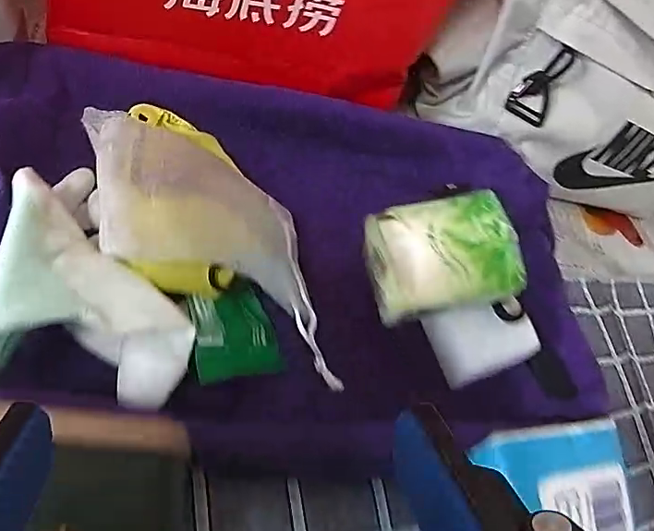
Given point (45, 157) and point (634, 399), return the one farther from the camera. -> Point (634, 399).
Which of point (583, 34) and point (187, 484) is at the front, depth-wise? -> Point (187, 484).
Would you say point (426, 16) sits under 20 cm away from the camera? Yes or no? -> No.
whether point (202, 45) is farther from the viewer than point (249, 212)
Yes or no? -> Yes.
Between point (583, 34) and point (202, 45), how far is it? -> 25.2 cm.
need distance point (426, 16) to point (45, 157) -> 22.8 cm.
